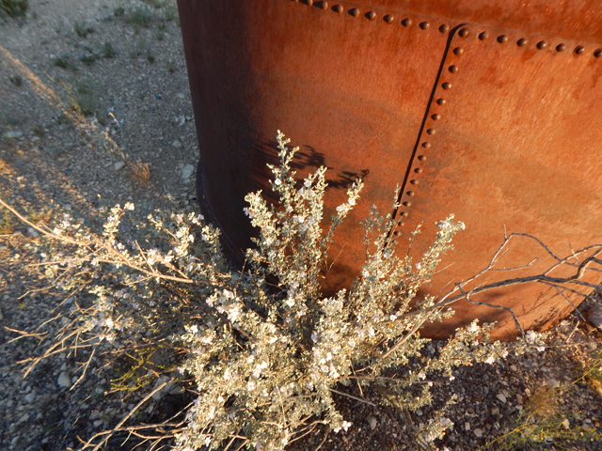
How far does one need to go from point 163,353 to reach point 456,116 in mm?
2632

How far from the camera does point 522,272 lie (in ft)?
6.34

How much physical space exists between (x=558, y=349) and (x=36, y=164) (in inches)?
227

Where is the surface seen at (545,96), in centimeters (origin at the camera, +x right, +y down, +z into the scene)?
(96, -51, 126)

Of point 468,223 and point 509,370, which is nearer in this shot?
point 468,223

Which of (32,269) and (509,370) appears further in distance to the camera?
(32,269)

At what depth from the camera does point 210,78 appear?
1971 millimetres

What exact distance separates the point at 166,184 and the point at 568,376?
4361mm

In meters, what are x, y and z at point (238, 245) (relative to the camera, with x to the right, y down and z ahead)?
(-0.54, 0.17, 2.76)

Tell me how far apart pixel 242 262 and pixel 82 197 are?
2.36 metres

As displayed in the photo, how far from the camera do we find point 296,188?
1941 mm

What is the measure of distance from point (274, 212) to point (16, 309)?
2.60m

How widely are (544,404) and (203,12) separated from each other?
3.34 m

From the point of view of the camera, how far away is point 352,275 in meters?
2.23

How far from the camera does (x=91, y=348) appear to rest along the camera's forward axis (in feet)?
8.81

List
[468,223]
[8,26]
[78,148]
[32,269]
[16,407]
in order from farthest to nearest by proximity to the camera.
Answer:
[8,26]
[78,148]
[32,269]
[16,407]
[468,223]

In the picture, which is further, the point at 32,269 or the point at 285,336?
the point at 32,269

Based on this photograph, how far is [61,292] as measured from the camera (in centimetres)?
296

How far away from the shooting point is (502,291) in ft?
7.02

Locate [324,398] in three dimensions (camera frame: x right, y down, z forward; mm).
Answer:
(130, 980, 1815)

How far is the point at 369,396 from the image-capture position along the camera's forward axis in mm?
2324

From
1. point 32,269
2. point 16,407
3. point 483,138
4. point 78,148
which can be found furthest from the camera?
point 78,148

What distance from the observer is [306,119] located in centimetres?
165
